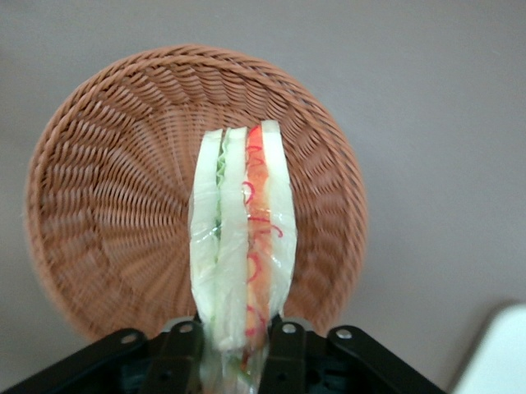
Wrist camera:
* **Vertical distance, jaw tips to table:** 16.3 cm
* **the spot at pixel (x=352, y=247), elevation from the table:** 6.1 cm
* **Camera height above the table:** 31.8 cm
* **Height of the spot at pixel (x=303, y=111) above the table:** 6.0 cm
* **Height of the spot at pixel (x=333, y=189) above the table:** 4.3 cm
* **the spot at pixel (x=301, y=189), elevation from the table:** 1.7 cm
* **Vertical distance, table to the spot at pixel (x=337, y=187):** 4.9 cm
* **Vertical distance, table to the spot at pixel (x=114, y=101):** 4.0 cm
